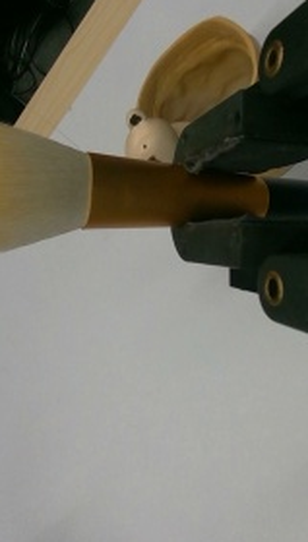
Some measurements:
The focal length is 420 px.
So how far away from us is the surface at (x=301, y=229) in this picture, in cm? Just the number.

6.9

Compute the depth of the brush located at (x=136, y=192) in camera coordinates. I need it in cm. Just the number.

8.0

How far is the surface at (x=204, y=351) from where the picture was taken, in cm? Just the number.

28.3

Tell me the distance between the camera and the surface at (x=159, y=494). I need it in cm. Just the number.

30.3

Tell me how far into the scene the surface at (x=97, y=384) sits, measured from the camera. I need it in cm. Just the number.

35.3

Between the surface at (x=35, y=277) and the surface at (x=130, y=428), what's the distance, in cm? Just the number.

17.8

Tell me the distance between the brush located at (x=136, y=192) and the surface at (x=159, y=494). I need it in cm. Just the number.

28.0

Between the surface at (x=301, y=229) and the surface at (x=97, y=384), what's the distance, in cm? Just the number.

30.8

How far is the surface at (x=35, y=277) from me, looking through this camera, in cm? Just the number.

42.4

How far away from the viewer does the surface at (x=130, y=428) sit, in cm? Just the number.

32.5

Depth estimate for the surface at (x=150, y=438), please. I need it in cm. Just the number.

31.2

